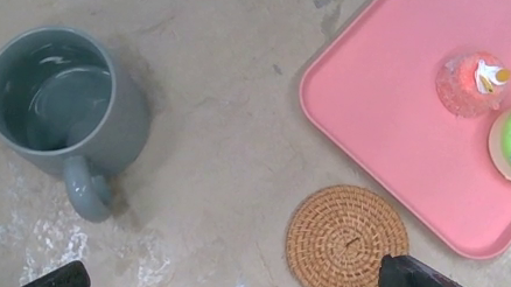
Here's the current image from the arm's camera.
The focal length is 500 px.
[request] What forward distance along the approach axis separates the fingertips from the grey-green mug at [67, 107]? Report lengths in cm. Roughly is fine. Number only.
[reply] 24
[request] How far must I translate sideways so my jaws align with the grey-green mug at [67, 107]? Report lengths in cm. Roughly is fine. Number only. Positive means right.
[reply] -15
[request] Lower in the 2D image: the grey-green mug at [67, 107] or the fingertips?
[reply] the fingertips
